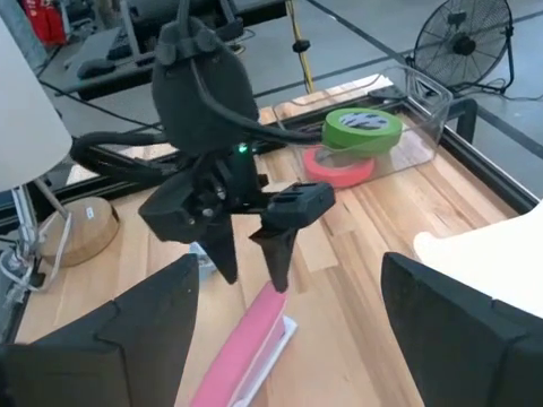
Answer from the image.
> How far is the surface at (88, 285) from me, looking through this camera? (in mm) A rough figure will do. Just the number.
557
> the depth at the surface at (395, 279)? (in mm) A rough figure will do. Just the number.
96
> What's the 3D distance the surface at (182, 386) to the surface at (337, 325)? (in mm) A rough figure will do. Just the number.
192
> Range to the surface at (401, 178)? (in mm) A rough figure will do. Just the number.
601
